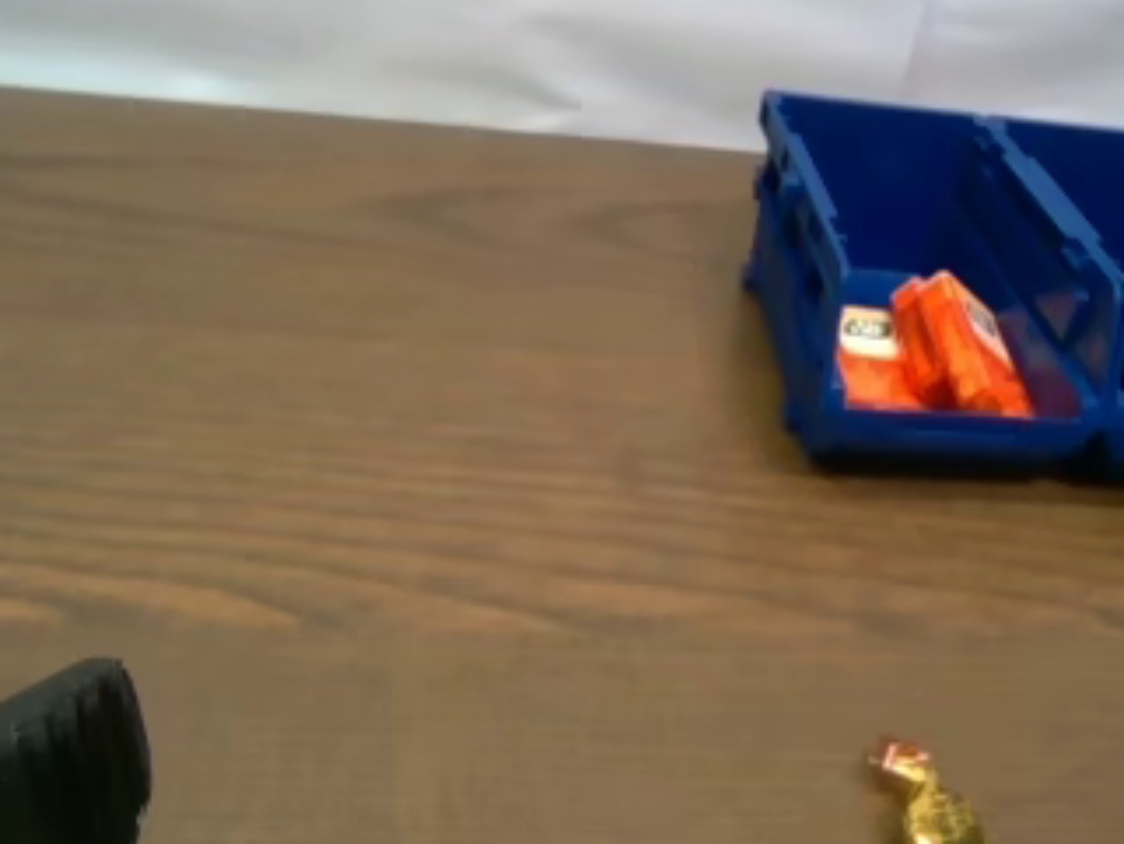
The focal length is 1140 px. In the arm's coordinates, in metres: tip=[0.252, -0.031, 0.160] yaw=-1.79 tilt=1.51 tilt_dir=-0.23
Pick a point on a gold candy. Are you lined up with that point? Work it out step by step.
Gold candy: at (947, 842)
Where the gripper would land if it went straight down: below the image
Gap right in the image ≈ 0.084 m
Gap up in the image ≈ 0.109 m
Image right, in the arm's axes = (cos(yaw), sin(yaw)) = (cos(-1.79), sin(-1.79)) = (-0.217, -0.976)
Image up, in the arm's axes = (-sin(yaw), cos(yaw)) = (0.976, -0.217)
Move = gap right * image right + gap up * image up = 0.084 * (-0.217, -0.976) + 0.109 * (0.976, -0.217) = (0.088, -0.106) m
Target = tip + move = (0.252, -0.031) + (0.088, -0.106) = (0.340, -0.137) m
Distance to move = sqrt(0.088^2 + (-0.106)^2) = 0.138 m
Lined up (within 0.02 m)? 0.138 >= 0.02, so no
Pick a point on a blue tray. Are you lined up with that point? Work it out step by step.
Blue tray: at (1055, 211)
Where the gripper would land if it went straight down: below the image
Gap right in the image ≈ 0.133 m
Gap up in the image ≈ 0.314 m
Image right, in the arm's axes = (cos(yaw), sin(yaw)) = (cos(-1.79), sin(-1.79)) = (-0.217, -0.976)
Image up, in the arm's axes = (-sin(yaw), cos(yaw)) = (0.976, -0.217)
Move = gap right * image right + gap up * image up = 0.133 * (-0.217, -0.976) + 0.314 * (0.976, -0.217) = (0.278, -0.198) m
Target = tip + move = (0.252, -0.031) + (0.278, -0.198) = (0.530, -0.229) m
Distance to move = sqrt(0.278^2 + (-0.198)^2) = 0.341 m
Lined up (within 0.02 m)? 0.341 >= 0.02, so no
